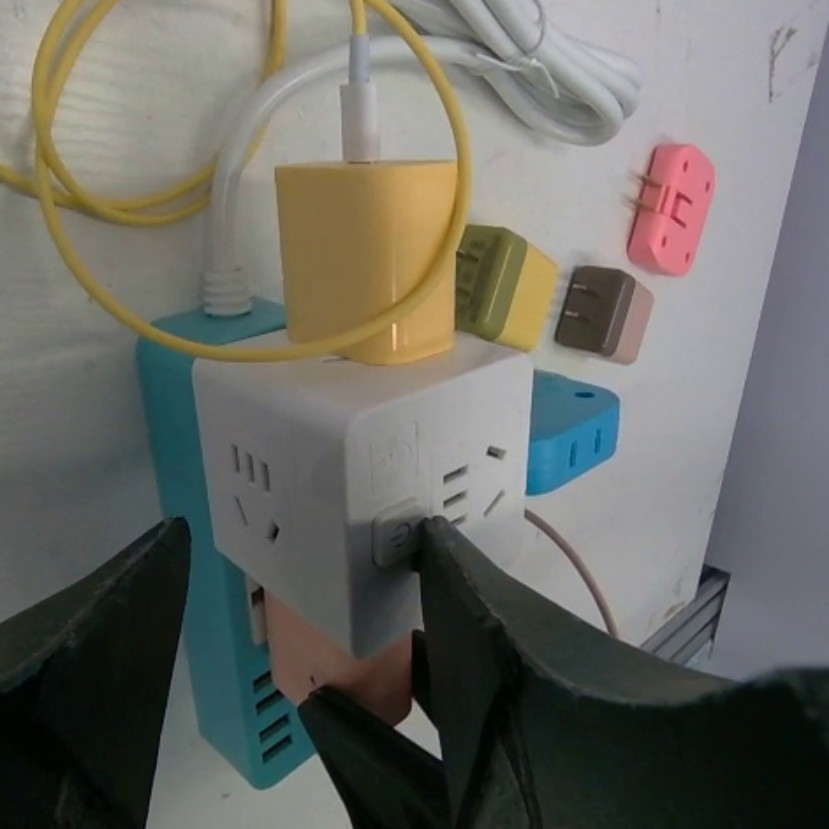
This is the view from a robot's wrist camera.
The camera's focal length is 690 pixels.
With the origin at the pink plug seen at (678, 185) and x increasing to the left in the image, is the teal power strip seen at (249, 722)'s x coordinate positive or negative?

positive

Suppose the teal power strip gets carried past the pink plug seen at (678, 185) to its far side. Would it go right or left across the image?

right

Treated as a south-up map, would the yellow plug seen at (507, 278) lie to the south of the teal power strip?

yes

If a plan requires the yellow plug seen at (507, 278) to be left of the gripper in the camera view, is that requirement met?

no

